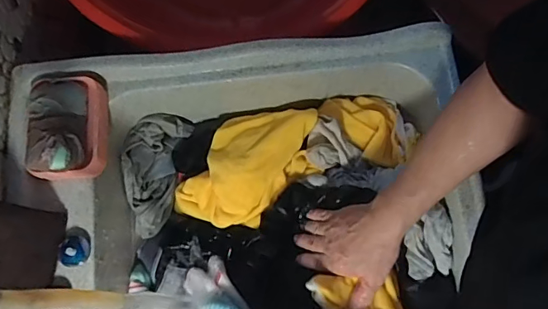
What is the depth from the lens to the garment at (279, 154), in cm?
66.2
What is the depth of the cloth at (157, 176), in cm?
67.1
